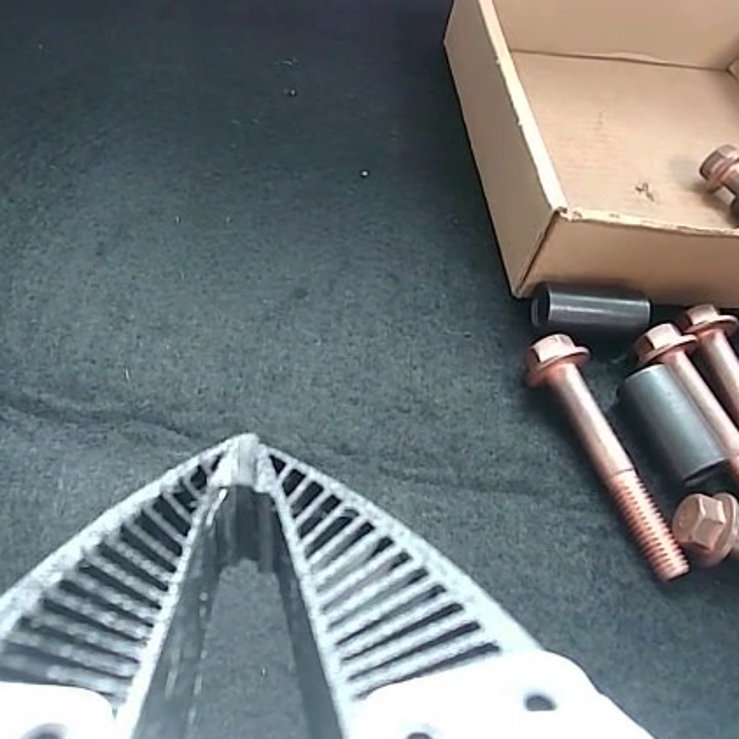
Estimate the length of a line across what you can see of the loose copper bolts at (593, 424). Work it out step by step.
Real size ≈ 7.0 cm
Edge pixels: (540, 342), (688, 569)
Size in pixels = √((688 - 540)² + (569 - 342)²) = 271 px
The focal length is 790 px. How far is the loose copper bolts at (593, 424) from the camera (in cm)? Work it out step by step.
Distance from the camera = focal length × real size / size in pixels = 790 × 7.0 / 271 = 20.4 cm
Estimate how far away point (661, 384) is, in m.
0.231
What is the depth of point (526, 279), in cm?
25.4
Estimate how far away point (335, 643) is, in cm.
8.8
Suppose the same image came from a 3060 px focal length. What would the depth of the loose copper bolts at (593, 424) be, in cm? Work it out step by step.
Distance from the camera = focal length × real size / size in pixels = 3060 × 7.0 / 271 = 79.0 cm
